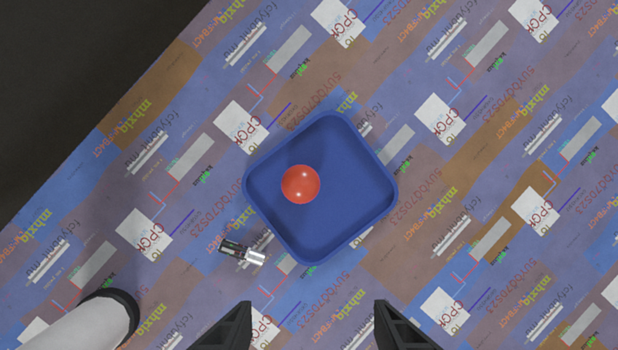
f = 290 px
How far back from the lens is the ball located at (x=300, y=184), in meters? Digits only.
0.394
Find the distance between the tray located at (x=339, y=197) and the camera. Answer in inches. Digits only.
17.9
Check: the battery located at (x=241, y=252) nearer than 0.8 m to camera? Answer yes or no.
yes
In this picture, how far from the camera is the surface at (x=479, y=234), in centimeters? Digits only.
47.4
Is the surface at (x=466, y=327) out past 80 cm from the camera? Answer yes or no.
no
